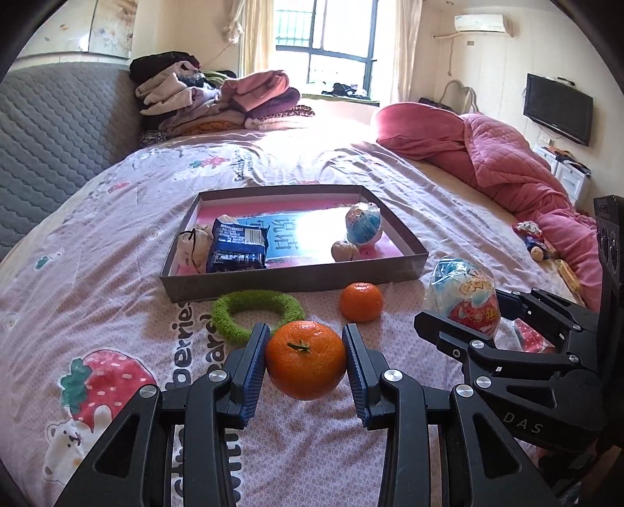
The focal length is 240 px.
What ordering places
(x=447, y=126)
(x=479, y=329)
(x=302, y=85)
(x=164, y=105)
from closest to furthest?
1. (x=479, y=329)
2. (x=447, y=126)
3. (x=164, y=105)
4. (x=302, y=85)

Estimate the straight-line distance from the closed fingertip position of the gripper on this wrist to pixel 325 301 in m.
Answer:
0.109

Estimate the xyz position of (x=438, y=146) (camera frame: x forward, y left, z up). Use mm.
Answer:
(713, -481, 449)

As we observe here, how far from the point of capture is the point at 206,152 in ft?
2.133

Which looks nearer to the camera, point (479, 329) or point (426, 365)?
point (479, 329)

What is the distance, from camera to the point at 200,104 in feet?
3.178

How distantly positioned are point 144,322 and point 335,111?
303.3 centimetres

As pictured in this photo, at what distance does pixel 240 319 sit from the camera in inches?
8.33

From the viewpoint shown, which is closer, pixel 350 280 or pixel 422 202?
pixel 350 280

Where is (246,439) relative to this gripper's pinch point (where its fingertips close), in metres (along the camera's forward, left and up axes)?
(0.004, 0.044, -0.087)

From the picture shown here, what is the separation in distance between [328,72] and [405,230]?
3578 millimetres

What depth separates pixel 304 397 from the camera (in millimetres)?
97

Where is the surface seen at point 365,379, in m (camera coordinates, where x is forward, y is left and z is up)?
(0.077, -0.020, -0.040)

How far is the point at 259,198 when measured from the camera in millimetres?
406

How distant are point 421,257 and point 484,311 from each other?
154 millimetres

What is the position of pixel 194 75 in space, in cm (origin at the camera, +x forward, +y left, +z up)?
(95.2, 67.1, 113.0)

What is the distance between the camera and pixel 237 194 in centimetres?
39.4

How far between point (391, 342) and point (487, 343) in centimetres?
11.2

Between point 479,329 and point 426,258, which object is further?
point 426,258

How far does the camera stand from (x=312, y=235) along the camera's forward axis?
1.093 feet

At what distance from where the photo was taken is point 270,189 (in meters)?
0.405

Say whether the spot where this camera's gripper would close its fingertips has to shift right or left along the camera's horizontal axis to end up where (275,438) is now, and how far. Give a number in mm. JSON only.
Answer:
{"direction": "left", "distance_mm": 23}

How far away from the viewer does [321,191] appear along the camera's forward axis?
0.424m

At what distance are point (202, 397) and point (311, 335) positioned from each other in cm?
5.5

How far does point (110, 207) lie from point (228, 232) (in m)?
0.383

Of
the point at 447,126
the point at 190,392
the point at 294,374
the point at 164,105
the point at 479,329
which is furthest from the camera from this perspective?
the point at 164,105

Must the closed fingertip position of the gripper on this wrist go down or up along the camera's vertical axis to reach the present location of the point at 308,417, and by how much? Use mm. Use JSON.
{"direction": "down", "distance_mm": 73}
